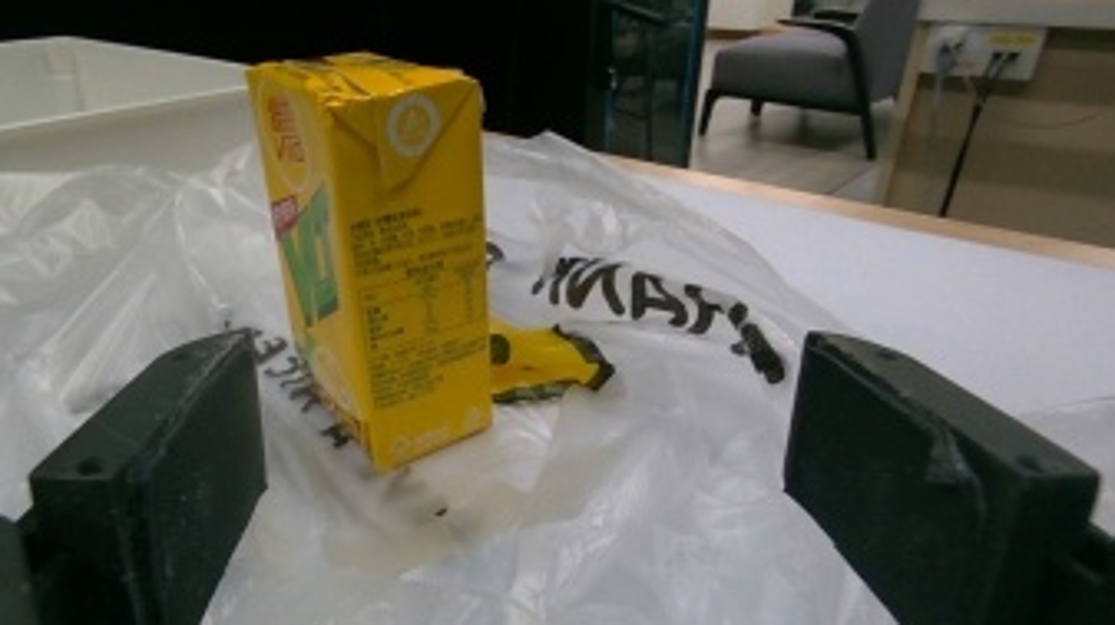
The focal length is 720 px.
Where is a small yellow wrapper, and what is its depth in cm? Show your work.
Position in the image: (547, 362)
Opposite edges: (552, 325), (552, 395)
Size in pixels = 395 − 325 = 70 px
Real size ≈ 2.5 cm
Depth = focal length × real size / size in pixels = 720 × 2.5 / 70 = 25.7 cm
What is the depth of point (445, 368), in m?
0.209
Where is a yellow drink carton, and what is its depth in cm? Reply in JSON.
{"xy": [382, 236], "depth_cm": 18.1}
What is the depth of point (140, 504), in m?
0.069
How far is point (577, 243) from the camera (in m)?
0.249
